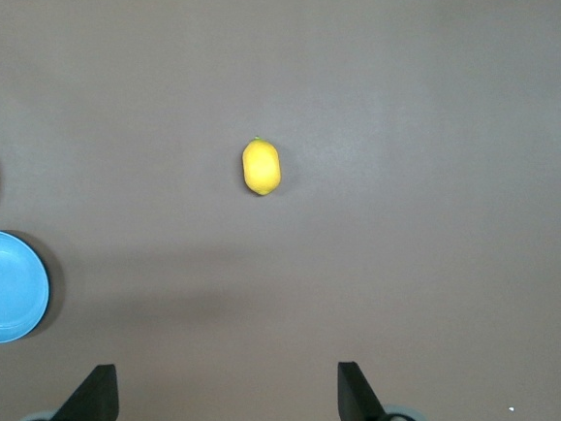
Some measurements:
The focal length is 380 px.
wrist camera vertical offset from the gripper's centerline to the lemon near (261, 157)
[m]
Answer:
0.123 up
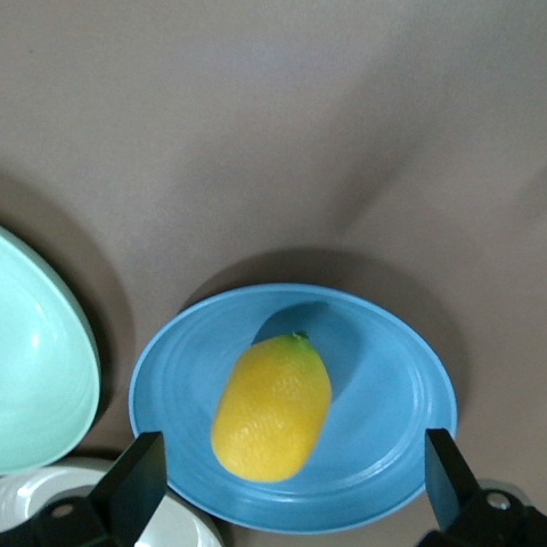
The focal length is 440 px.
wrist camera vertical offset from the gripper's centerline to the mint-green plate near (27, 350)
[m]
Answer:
0.003 up
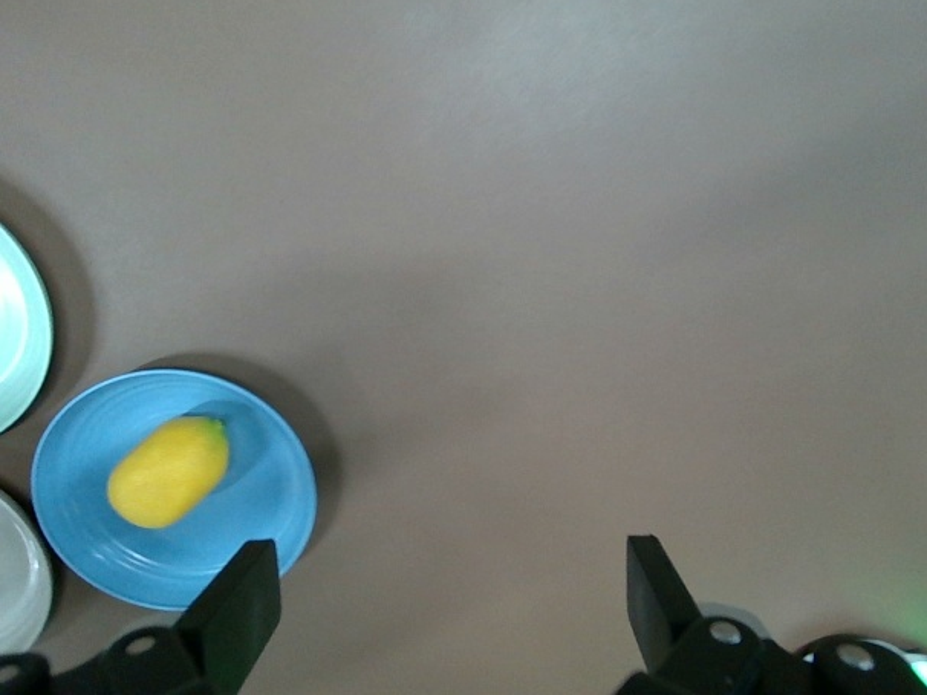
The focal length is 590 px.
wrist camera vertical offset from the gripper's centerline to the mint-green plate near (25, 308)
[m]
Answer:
0.047 up
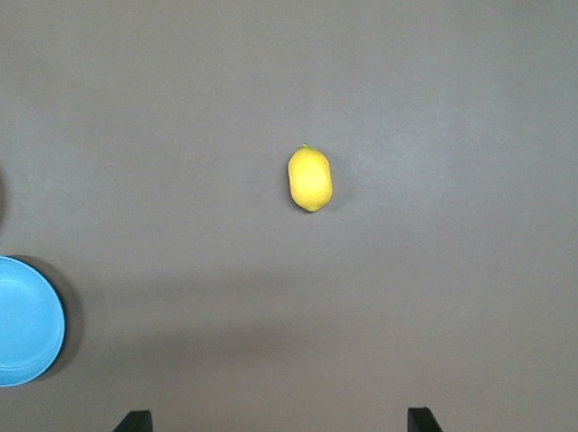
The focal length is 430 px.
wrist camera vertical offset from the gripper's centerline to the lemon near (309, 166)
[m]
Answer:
0.130 up
